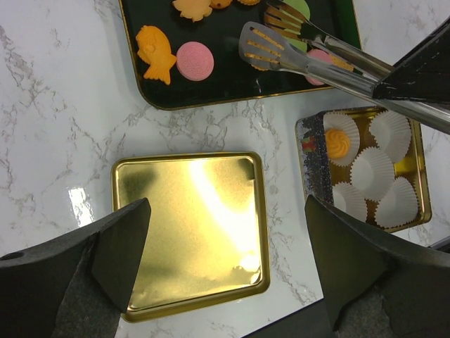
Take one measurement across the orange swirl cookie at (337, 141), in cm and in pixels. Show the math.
Real size ≈ 3.9 cm
Endpoints: (337, 129), (337, 158)
Apparent size = 158 − 129 = 29 px
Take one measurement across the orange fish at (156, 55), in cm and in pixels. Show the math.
Real size ≈ 5.8 cm
Endpoints: (149, 26), (163, 81)
Apparent size = √((163 − 149)² + (81 − 26)²) = 57 px
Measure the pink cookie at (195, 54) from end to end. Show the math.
Real size ≈ 4.5 cm
Endpoints: (195, 41), (195, 80)
Apparent size = 80 − 41 = 39 px
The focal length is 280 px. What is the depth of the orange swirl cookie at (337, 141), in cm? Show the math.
Distance = focal length × real size / apparent size = 280 × 3.9 / 29 = 37.7 cm
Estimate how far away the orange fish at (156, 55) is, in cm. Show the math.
Distance = focal length × real size / apparent size = 280 × 5.8 / 57 = 28.5 cm
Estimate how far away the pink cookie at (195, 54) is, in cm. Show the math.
Distance = focal length × real size / apparent size = 280 × 4.5 / 39 = 32.3 cm
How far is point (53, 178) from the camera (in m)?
0.276
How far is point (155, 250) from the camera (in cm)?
30.7
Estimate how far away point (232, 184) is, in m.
0.339
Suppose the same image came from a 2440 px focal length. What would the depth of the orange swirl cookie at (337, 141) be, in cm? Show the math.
Distance = focal length × real size / apparent size = 2440 × 3.9 / 29 = 328.1 cm
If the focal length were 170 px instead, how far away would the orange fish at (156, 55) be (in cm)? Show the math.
Distance = focal length × real size / apparent size = 170 × 5.8 / 57 = 17.3 cm
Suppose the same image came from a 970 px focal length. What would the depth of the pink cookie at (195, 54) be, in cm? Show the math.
Distance = focal length × real size / apparent size = 970 × 4.5 / 39 = 111.9 cm
